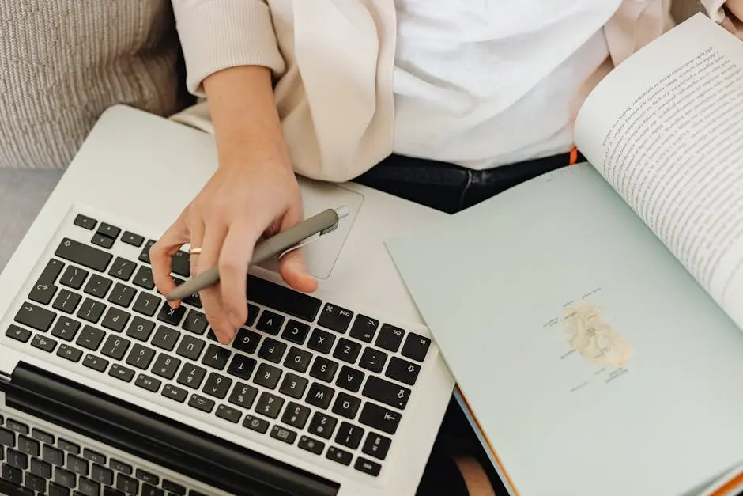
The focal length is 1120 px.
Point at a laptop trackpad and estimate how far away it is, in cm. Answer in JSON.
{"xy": [331, 240], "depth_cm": 80.3}
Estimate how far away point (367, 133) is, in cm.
83.0
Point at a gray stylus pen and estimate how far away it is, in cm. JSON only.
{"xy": [268, 249], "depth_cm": 74.6}
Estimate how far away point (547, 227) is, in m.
0.798
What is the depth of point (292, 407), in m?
0.737
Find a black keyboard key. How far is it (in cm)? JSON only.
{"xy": [283, 299], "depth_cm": 77.1}
